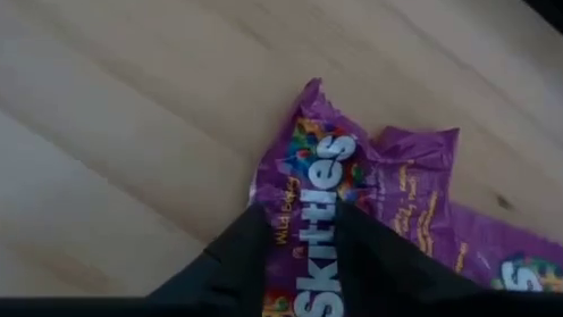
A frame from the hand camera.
* **the surface at <304, 5> / the surface at <531, 208> distance:** 10.6 cm.
* **3D distance between the surface at <227, 33> and the surface at <400, 149>:** 6.2 cm.
* **the surface at <334, 18> camera depth:** 11.9 cm.
* **the surface at <334, 18> ↔ the surface at <257, 68> distance:** 3.0 cm.
* **more distant: the surface at <400, 149> or the surface at <531, 208>:** The surface at <531, 208>.
* **the surface at <227, 33> z distance from camera:** 11.1 cm.
